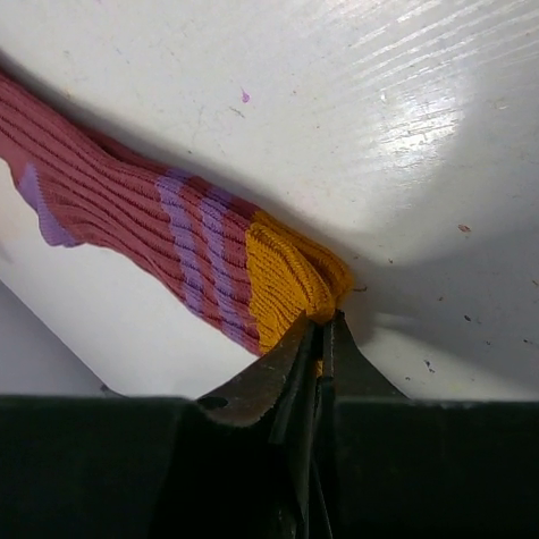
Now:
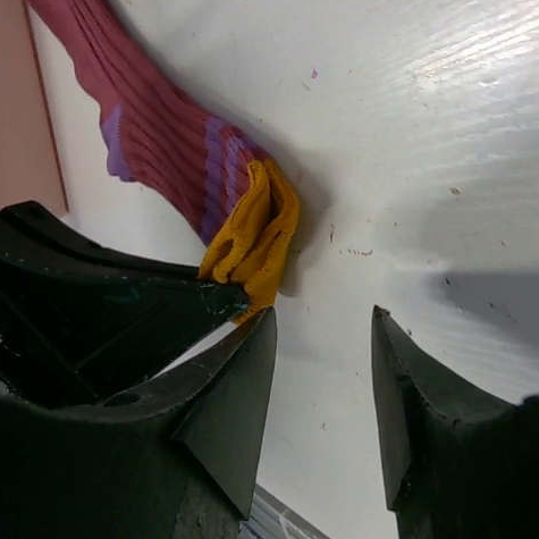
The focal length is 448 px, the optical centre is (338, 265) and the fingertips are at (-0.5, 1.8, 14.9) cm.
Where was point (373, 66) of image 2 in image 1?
[321, 86]
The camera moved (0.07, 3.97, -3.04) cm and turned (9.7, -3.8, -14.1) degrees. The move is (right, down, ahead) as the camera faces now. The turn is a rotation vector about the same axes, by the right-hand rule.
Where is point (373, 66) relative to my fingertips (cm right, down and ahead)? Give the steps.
Match in image 1: (321, 86)
Lens distortion: small
With the camera's turn undone = (321, 86) rotated by (-9.7, 3.8, 14.1) degrees = (384, 173)
Parallax in y = 173 - 66 = 107 px
Pixels from centre = 173 - 265 = -92 px
Depth = (focal length × move down - pixels from centre × move ahead) / parallax = (448 × 3.97 - (-92) × (-3.04)) / 107 = (1778.56 - 279.68) / 107 = 1498.88 / 107 = 14.0 cm
Right of the camera = (x - centre x) × depth / focal length = (373 - 338) × 14.0 / 448 = 1.1 cm
Down from the camera = (y - centre y) × depth / focal length = (66 - 265) × 14.0 / 448 = -6.2 cm
Offset = (right, down, depth) - fingertips = (1.1, -6.2, 14.0) - (-0.5, 1.8, 14.9) = (1.6, -8.0, -0.9) cm
Would the fingertips close on that exact spot? no
